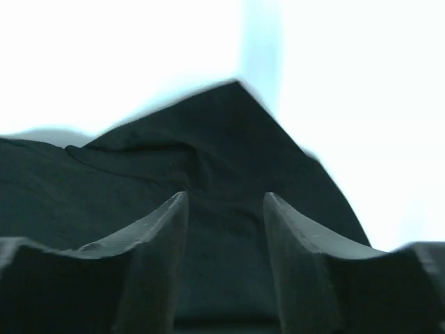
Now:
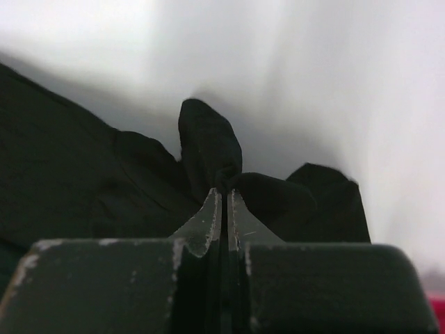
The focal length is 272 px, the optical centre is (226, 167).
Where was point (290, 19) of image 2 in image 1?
[250, 20]
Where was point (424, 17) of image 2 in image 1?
out of view
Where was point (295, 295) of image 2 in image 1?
on the gripper
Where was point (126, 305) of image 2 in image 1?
on the gripper
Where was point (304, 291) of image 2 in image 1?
on the gripper
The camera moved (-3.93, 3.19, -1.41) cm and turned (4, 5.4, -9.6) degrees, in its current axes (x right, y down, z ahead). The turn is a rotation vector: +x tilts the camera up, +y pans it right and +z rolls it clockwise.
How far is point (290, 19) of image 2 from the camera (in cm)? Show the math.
Match in image 1: (250, 20)
Lens distortion: small
Without the rotation = (250, 20) rotated by (-4, -5.4, 9.6) degrees = (246, 48)
Shift in x = 246 - 290 = -44 px
Pixels from centre = 246 - 226 = 20 px
Depth = (focal length * move right - pixels from centre * move ahead) / shift = (272 * (-3.93) - 20 * (-1.41)) / (-44) = (-1068.96 - (-28.2)) / (-44) = -1040.76 / (-44) = 23.7 cm
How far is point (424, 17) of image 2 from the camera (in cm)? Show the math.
Match in image 1: out of view, so can't triangulate
Estimated depth: about 22.4 cm
